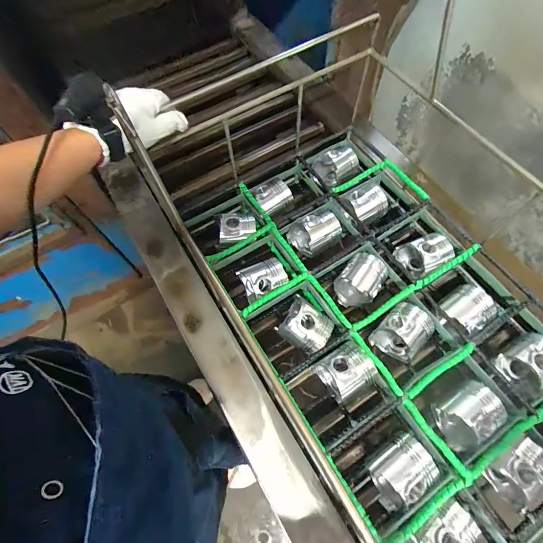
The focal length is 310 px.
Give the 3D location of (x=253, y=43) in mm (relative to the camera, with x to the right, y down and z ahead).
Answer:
(-64, -792, 1089)

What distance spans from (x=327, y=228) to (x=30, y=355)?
21.67 inches

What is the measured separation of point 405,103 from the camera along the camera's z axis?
1.224 m

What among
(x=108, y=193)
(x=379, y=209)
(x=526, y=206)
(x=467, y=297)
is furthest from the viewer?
(x=526, y=206)

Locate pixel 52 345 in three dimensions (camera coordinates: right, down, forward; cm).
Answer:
(-16.2, 5.4, 23.1)

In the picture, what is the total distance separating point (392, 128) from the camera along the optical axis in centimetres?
133.1

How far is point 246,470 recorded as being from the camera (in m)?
1.105

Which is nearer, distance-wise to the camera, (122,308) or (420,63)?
(420,63)

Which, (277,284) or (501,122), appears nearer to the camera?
(277,284)

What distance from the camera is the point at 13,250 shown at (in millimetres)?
809

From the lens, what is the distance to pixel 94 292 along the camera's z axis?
1157 millimetres

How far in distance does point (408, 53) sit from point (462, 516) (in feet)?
4.142

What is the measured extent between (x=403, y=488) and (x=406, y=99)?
1281 millimetres

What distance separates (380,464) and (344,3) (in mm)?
1001

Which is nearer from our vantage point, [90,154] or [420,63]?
[90,154]

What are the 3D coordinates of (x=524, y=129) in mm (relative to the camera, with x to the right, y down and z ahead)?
(732, -412, 906)

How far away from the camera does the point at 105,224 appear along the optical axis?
2.749 feet

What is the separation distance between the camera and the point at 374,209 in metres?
0.691

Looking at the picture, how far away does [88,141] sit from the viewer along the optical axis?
39.6 centimetres

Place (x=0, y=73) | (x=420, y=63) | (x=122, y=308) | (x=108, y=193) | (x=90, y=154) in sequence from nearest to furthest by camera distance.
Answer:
1. (x=90, y=154)
2. (x=0, y=73)
3. (x=108, y=193)
4. (x=420, y=63)
5. (x=122, y=308)

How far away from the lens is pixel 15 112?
0.539m

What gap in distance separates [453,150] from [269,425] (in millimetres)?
938

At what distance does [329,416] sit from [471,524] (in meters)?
0.246
